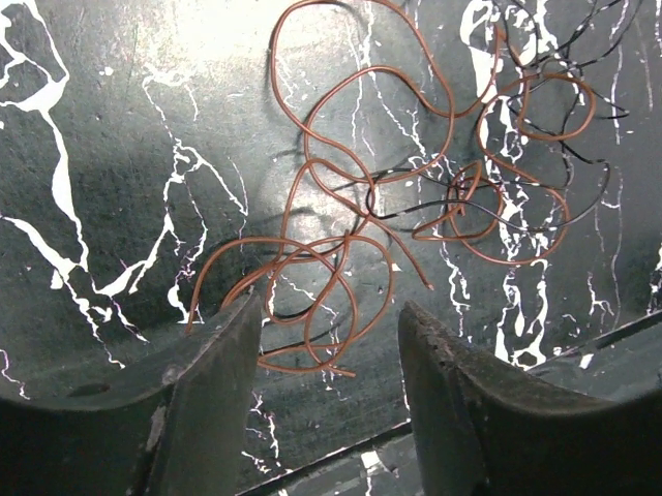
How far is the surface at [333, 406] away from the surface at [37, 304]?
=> around 5.8 inches
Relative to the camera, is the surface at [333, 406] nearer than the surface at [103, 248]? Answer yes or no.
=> no
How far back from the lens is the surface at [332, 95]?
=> around 7.7 inches
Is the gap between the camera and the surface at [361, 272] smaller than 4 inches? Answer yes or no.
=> no
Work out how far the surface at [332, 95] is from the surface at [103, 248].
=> around 4.5 inches
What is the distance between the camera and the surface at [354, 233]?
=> around 8.5 inches
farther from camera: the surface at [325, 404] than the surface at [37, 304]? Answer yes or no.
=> yes
